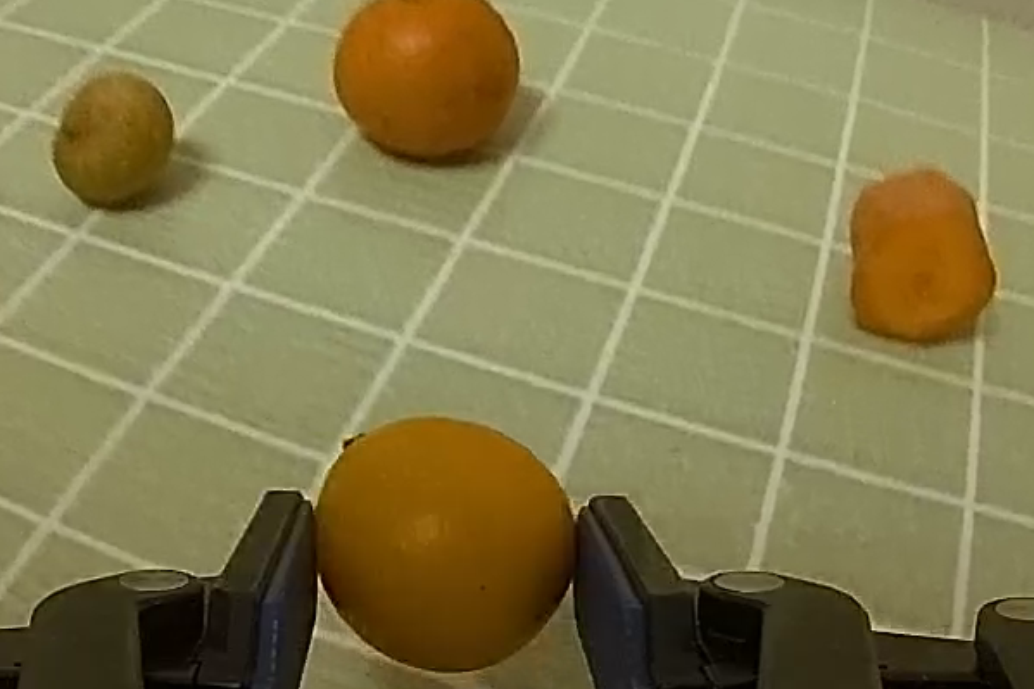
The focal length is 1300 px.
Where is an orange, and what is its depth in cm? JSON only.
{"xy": [425, 63], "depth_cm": 28.6}
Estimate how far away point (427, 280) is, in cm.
27.0
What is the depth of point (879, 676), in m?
0.08
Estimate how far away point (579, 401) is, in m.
0.24
